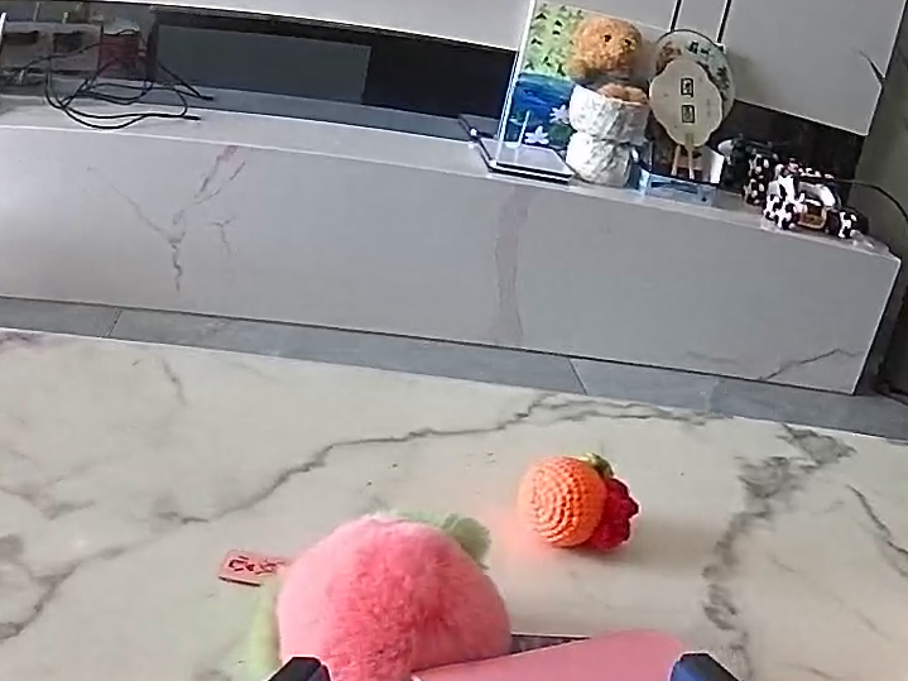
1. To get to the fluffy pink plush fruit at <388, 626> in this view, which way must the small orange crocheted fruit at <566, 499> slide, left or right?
left
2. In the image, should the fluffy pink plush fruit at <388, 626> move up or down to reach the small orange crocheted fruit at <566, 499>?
up
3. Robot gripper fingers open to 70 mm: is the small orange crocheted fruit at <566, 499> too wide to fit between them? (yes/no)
no
